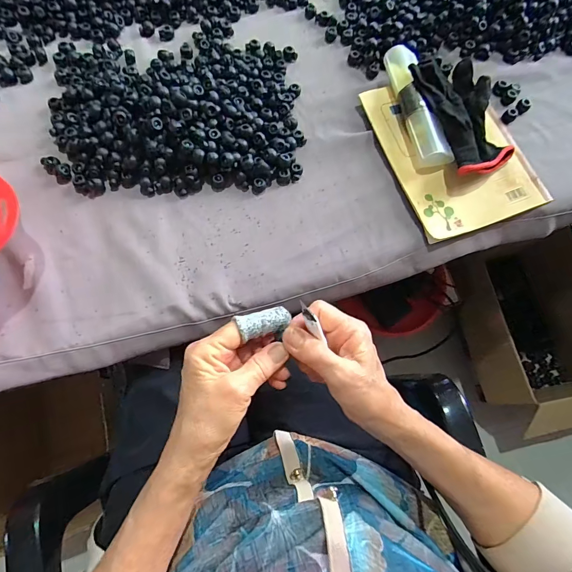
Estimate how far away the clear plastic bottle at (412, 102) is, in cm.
41.1
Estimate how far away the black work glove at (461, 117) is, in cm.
40.1
